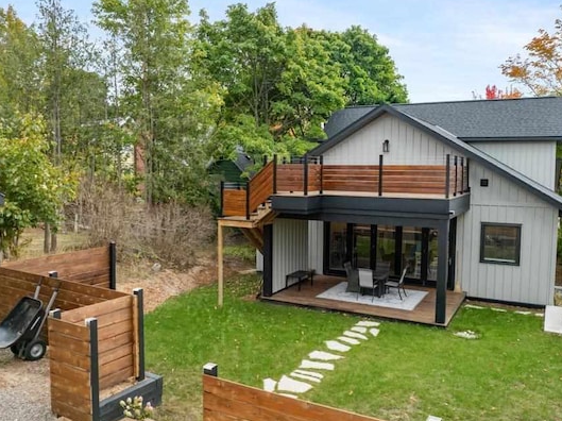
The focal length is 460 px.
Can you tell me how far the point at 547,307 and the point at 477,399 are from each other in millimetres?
5633

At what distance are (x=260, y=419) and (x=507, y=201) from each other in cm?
972

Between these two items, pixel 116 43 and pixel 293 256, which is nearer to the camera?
pixel 293 256

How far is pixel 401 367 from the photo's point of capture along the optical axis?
738 cm

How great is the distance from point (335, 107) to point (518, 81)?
10.6m

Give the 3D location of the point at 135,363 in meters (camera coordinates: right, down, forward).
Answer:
(-1.86, 1.95, 5.97)

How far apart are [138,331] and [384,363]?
3.98m

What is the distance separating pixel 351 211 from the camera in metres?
10.4

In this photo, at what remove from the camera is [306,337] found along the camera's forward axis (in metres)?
8.77

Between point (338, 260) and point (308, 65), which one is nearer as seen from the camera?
point (338, 260)

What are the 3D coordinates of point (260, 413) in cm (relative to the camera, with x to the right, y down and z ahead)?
(-16, 166, 380)

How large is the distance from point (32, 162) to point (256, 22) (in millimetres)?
9268

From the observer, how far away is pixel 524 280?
11158 millimetres

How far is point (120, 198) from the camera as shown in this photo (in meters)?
13.7

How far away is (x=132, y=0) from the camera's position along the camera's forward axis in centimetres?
1593

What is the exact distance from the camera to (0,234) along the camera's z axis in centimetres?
1117

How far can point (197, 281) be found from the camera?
44.4 ft

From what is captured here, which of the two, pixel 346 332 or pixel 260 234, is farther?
pixel 260 234

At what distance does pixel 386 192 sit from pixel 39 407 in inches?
297

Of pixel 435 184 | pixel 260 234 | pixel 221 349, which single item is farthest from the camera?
pixel 260 234

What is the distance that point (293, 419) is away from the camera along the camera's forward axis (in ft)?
11.9

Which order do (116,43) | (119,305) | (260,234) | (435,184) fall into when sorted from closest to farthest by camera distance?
(119,305), (435,184), (260,234), (116,43)

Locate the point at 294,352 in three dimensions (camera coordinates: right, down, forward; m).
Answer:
(0.24, 2.46, 8.03)
